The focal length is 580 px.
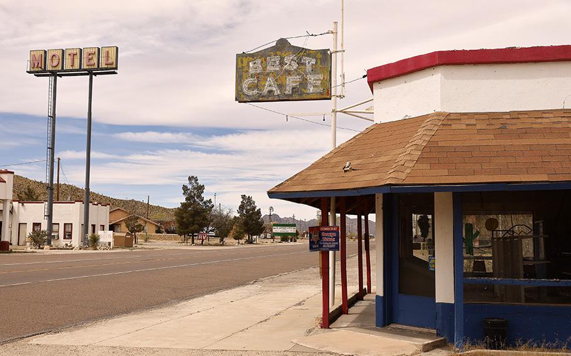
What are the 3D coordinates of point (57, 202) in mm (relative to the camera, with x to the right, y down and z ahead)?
(-23070, 2443, 58625)

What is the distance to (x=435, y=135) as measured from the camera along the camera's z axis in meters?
10.3

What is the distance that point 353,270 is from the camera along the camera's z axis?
2967 cm

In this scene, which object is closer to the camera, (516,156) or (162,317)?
(516,156)

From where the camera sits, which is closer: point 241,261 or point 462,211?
point 462,211

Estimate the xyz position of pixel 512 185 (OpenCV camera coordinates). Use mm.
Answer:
(3376, 116, 8602)

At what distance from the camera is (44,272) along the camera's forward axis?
80.9 ft

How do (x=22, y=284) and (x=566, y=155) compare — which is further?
(x=22, y=284)

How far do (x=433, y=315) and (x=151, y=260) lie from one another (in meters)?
27.7

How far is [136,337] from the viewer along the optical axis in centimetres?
1070

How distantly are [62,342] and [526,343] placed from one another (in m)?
7.82

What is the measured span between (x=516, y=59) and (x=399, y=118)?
2555 millimetres

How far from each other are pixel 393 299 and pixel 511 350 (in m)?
2.64

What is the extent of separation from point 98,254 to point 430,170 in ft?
131

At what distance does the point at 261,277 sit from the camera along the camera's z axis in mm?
24969

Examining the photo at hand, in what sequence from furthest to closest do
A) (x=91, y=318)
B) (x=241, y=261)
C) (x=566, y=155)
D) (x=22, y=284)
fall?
(x=241, y=261) → (x=22, y=284) → (x=91, y=318) → (x=566, y=155)

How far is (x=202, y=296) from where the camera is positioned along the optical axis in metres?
18.0

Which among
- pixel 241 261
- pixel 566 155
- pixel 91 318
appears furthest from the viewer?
pixel 241 261

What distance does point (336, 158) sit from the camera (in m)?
11.8

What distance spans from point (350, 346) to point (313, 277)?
52.1 feet

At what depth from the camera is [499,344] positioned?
8.96 meters

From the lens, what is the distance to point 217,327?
11.8 metres

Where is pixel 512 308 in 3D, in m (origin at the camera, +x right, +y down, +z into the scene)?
(3.62, 2.09, 9.26)
